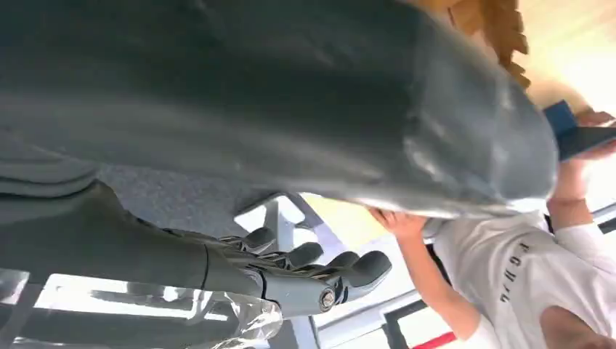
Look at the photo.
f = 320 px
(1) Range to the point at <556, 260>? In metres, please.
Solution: 0.78
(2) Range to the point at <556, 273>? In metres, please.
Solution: 0.77
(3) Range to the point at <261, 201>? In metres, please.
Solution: 1.71
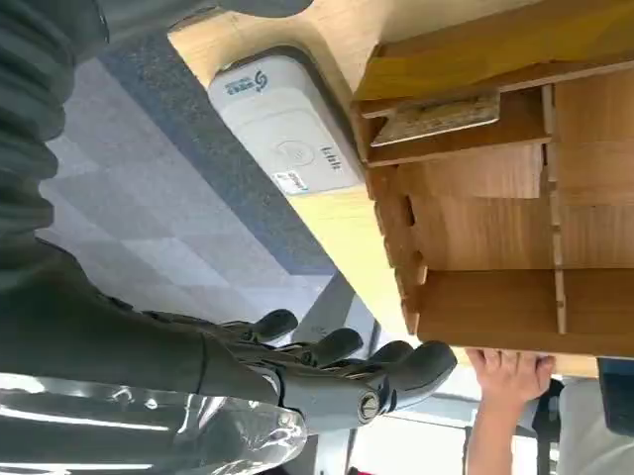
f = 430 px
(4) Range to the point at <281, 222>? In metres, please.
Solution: 1.89
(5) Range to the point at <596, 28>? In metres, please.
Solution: 0.19
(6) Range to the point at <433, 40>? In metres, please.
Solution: 0.25
